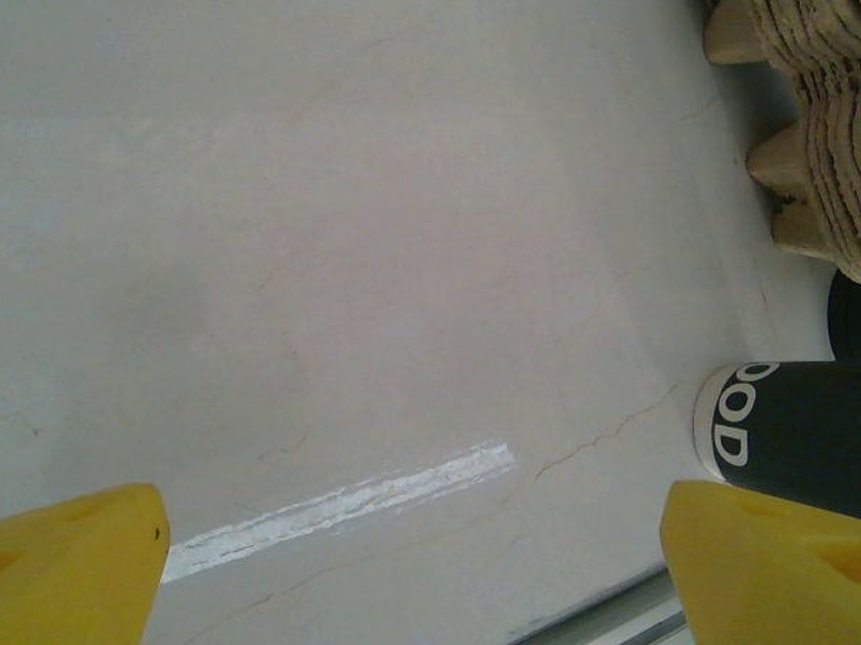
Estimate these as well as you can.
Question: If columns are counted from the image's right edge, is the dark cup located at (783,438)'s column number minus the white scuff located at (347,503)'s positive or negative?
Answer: negative

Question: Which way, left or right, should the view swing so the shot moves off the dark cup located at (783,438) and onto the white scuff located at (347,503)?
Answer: left

